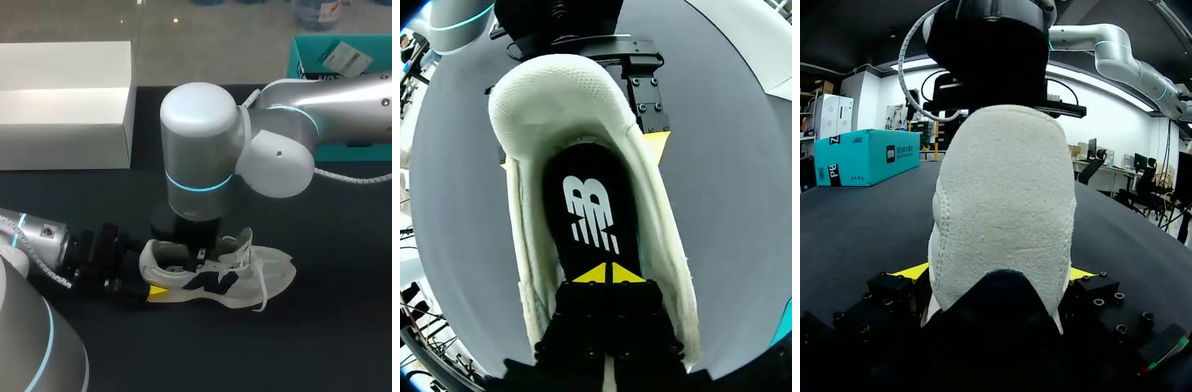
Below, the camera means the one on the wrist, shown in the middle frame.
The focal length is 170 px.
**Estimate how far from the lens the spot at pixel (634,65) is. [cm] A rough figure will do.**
9 cm

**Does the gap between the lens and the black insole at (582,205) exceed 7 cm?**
Yes

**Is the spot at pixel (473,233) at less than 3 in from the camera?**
No

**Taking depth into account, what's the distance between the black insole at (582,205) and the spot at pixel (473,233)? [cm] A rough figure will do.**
15 cm

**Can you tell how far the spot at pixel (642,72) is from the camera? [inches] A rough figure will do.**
4 in

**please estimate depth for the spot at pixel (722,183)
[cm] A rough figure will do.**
14 cm

